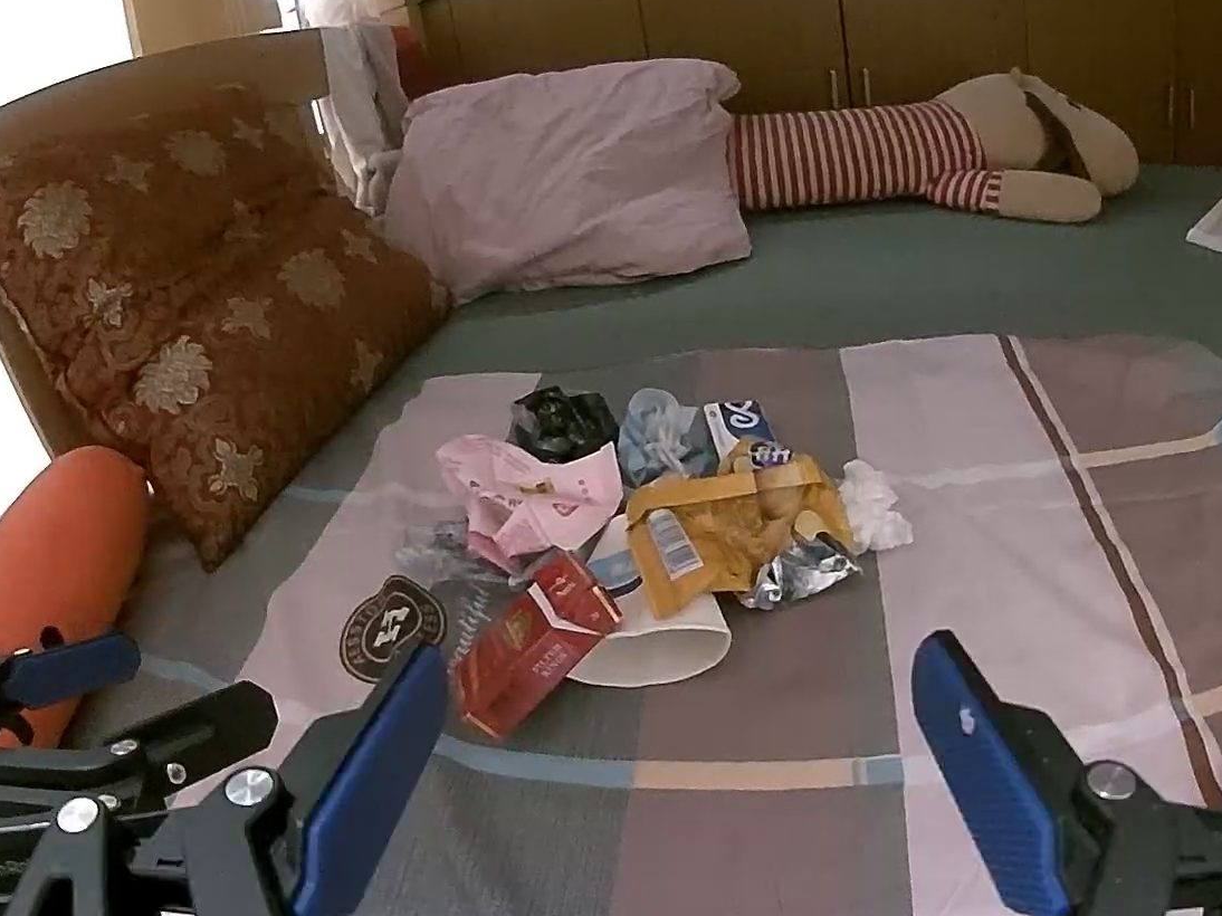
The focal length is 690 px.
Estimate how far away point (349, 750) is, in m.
0.082
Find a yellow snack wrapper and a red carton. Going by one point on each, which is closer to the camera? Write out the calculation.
Yellow snack wrapper: at (697, 535), depth ≈ 34.1 cm
Red carton: at (536, 641), depth ≈ 30.2 cm
Depths: 30.2 < 34.1
Closer to the camera: red carton
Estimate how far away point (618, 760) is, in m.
0.303
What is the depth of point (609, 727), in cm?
31.9
